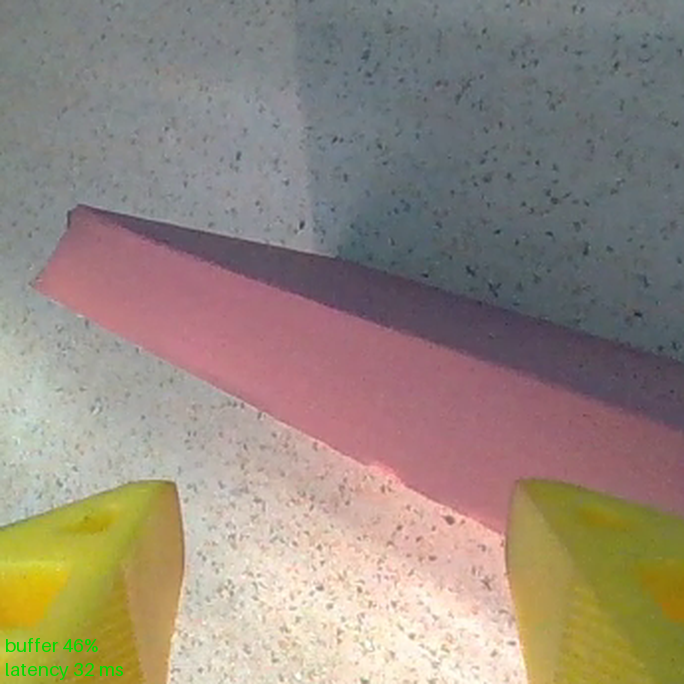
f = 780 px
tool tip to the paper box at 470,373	0.054m.
